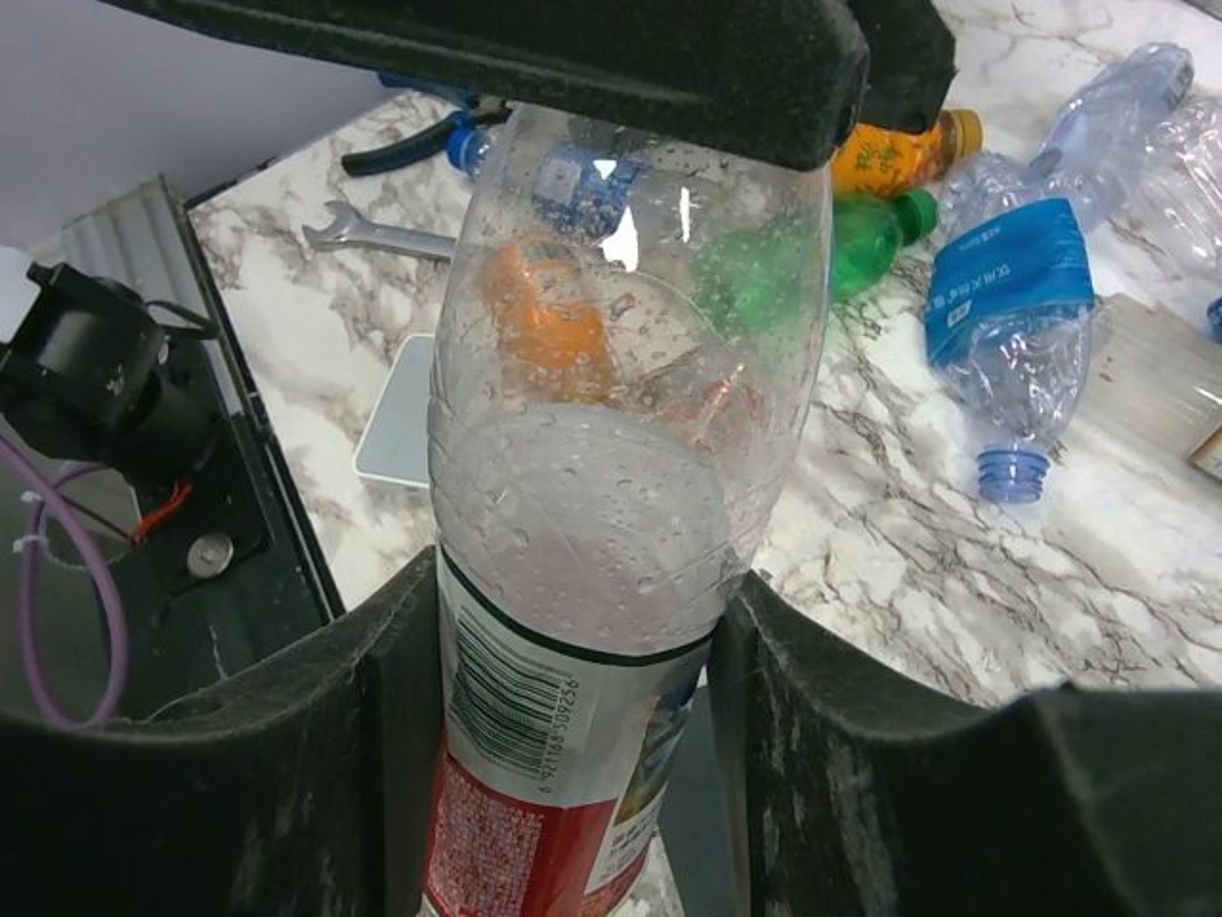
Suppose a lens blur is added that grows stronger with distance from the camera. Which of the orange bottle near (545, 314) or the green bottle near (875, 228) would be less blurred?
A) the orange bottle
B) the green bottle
A
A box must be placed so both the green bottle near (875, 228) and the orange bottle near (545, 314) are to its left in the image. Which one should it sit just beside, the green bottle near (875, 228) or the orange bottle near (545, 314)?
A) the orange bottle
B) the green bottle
B
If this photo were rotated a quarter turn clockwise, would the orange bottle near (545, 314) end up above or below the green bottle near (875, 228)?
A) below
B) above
B
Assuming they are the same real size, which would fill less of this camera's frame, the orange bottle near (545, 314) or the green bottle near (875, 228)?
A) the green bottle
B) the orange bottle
A
